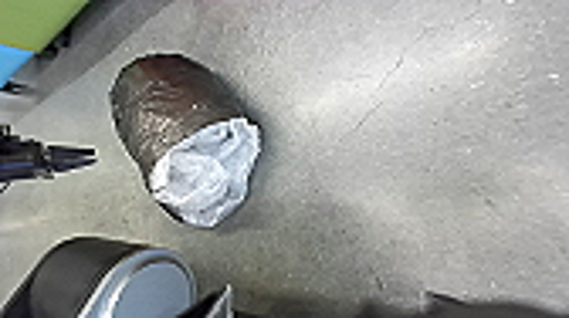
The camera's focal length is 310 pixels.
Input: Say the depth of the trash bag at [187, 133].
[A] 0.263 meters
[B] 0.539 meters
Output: [B]
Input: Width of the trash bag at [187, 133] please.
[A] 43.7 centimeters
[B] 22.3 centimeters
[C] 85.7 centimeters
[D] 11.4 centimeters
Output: [B]
